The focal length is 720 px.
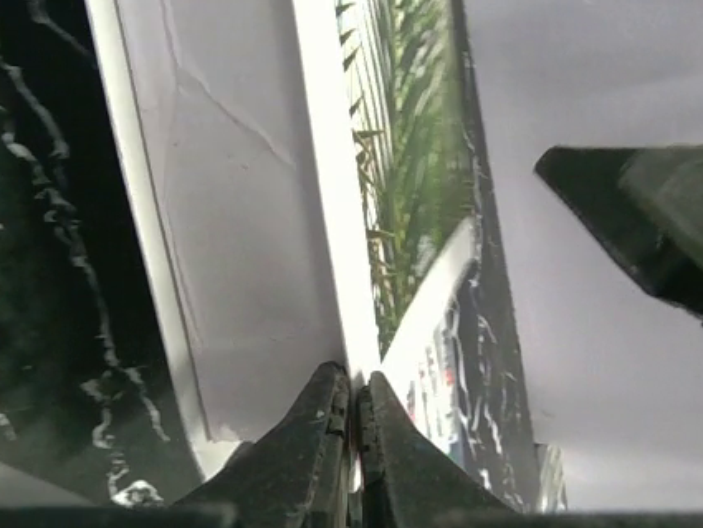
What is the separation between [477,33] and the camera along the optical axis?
0.444m

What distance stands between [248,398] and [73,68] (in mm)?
85

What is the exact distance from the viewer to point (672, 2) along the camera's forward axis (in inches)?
15.85

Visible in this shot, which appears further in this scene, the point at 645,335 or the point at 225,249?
the point at 645,335

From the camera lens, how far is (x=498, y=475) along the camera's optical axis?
489mm

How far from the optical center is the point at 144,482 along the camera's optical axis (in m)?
0.183

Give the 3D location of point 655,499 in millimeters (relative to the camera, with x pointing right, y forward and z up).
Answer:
(276, 632, -213)

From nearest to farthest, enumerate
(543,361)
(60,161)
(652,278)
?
1. (60,161)
2. (652,278)
3. (543,361)

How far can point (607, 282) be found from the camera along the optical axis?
51.2 cm

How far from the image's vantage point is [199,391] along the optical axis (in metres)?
0.150

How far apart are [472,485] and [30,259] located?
0.367ft

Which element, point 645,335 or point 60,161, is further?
point 645,335

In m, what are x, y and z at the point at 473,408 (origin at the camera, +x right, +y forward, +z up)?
(0.076, 0.441, -0.090)

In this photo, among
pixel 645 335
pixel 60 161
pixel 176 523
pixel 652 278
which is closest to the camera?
pixel 176 523

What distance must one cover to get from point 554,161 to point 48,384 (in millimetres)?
203

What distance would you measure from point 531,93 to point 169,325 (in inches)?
14.48

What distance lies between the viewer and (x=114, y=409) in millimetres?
174

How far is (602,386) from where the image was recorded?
1.876ft

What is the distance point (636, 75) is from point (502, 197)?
0.116 m

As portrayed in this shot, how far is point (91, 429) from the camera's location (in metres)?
0.167

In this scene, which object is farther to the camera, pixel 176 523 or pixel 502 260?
pixel 502 260

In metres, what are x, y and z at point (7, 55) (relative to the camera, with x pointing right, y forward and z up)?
(-0.070, 0.148, 0.043)
